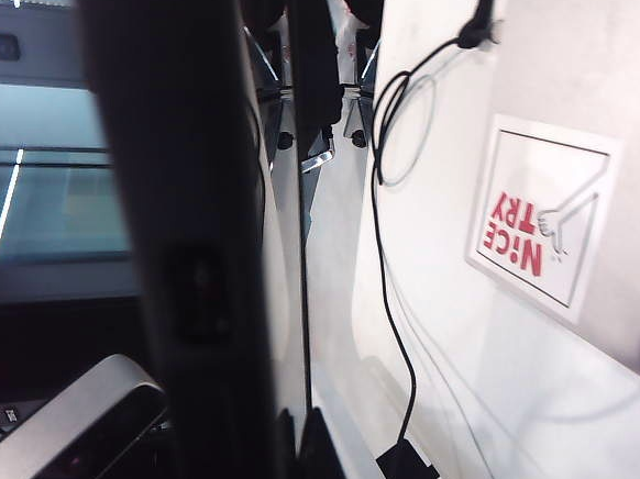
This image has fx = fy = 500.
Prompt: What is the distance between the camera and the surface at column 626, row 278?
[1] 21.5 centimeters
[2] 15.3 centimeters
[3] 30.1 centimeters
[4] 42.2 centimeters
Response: [1] 21.5 centimeters

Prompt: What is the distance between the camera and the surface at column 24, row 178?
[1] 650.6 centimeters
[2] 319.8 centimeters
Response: [2] 319.8 centimeters

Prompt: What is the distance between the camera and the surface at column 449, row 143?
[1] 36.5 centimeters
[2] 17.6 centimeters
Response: [1] 36.5 centimeters

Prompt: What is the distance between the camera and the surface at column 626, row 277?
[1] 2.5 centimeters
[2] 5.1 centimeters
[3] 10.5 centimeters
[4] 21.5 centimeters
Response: [4] 21.5 centimeters

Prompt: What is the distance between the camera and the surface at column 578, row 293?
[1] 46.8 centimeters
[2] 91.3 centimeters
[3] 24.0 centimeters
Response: [3] 24.0 centimeters

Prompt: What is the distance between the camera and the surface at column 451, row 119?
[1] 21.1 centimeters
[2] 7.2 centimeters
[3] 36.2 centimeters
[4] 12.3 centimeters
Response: [3] 36.2 centimeters

